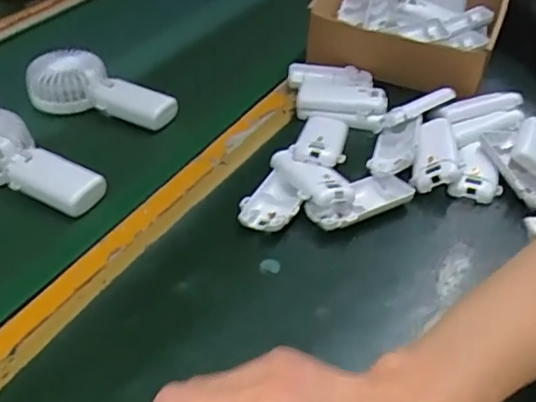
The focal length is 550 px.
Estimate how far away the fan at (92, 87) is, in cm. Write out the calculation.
Edge pixels: (25, 74), (177, 100)
Physical span ≈ 17.7 cm
Apparent span = sqrt((177 - 25)^2 + (100 - 74)^2) = 154 px
Depth = focal length * physical span / apparent span = 550 * 17.7 / 154 = 63.2 cm
